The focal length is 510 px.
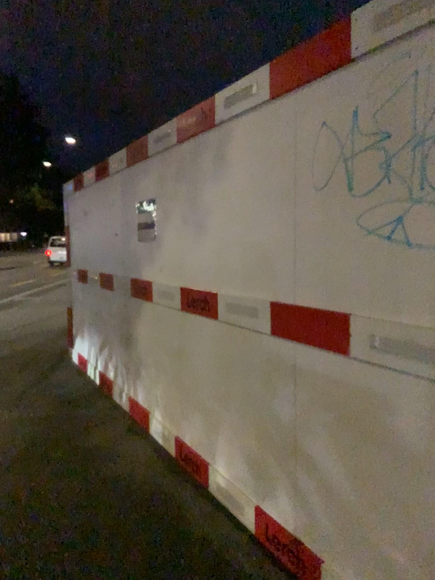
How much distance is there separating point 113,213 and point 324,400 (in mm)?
3030

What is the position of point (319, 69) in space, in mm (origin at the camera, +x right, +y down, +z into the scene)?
(372, -802, 1871)

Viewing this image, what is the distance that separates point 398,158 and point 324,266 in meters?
0.50

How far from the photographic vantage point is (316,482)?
6.66ft

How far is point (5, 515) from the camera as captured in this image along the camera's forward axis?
8.66ft

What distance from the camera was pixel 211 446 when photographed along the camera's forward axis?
9.52ft

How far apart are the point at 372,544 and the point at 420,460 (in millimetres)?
412

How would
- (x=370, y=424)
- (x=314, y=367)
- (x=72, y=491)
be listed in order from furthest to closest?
(x=72, y=491) > (x=314, y=367) > (x=370, y=424)

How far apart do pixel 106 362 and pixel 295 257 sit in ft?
10.5

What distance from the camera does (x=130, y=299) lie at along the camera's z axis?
414cm

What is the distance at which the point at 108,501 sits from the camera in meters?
2.76

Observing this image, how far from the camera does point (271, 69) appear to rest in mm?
2130

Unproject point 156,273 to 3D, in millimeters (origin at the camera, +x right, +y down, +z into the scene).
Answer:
(-423, -114, 3572)

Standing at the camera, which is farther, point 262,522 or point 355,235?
point 262,522

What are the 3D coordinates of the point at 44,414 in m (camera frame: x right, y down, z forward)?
(-1.39, 1.00, 4.12)

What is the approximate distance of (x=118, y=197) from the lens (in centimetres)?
435

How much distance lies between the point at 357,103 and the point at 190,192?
57.3 inches

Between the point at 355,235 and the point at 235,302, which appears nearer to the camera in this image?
the point at 355,235

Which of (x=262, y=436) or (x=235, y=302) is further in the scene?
(x=235, y=302)

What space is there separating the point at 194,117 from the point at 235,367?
140 centimetres

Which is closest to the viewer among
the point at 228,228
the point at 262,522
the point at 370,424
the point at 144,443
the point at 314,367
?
the point at 370,424

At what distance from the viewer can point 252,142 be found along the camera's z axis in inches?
92.1

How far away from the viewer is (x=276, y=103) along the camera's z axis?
2.14 metres
